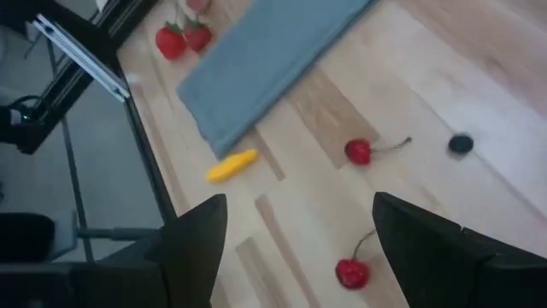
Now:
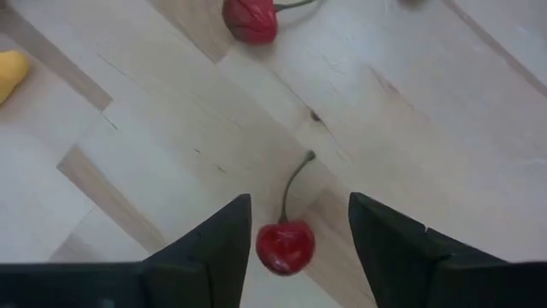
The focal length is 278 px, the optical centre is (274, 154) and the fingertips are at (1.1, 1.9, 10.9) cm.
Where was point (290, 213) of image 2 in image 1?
[361, 259]
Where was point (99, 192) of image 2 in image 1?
[268, 220]
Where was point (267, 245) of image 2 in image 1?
[341, 270]
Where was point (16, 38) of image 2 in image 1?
[256, 143]
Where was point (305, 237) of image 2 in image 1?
[364, 271]
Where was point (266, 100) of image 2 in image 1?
[359, 193]
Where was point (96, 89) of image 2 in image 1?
[280, 171]
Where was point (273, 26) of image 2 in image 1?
[368, 159]
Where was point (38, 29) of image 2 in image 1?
[264, 140]
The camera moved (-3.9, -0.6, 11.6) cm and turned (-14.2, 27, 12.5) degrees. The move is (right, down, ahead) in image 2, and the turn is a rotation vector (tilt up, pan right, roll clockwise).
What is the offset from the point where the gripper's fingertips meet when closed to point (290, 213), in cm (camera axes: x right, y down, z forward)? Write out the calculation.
Match in image 1: (361, 259)
Lens distortion: small
Corrected for the turn = (361, 259) rotated by (14.2, -27, -12.5) degrees = (238, 177)
Parallax in x = 238 - 290 = -52 px
Pixels from centre = 238 - 274 = -36 px
Depth = (focal length * move right - pixels from centre * move ahead) / parallax = (278 * (-3.9) - (-36) * 11.6) / (-52) = (-1084.2 - (-417.6)) / (-52) = -666.6 / (-52) = 12.8 cm
Right of the camera = (x - centre x) * depth / focal length = (290 - 274) * 12.8 / 278 = 0.7 cm
Down from the camera = (y - centre y) * depth / focal length = (213 - 154) * 12.8 / 278 = 2.7 cm
Offset = (right, down, depth) - fingertips = (0.7, 2.7, 12.8) - (1.1, 1.9, 10.9) = (-0.4, 0.8, 1.9) cm
Is that point where the fingertips would close? maybe
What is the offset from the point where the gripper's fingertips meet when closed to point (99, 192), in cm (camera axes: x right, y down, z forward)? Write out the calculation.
Match in image 1: (268, 220)
Lens distortion: small, but the parallax is too slight for a reliable depth
Depth: about 13.0 cm
Right of the camera = (x - centre x) * depth / focal length = (99 - 274) * 13.0 / 278 = -8.2 cm
Down from the camera = (y - centre y) * depth / focal length = (192 - 154) * 13.0 / 278 = 1.8 cm
Offset = (right, down, depth) - fingertips = (-8.2, 1.8, 13.0) - (1.1, 1.9, 10.9) = (-9.3, -0.1, 2.1) cm
Is that point where the fingertips would close? no
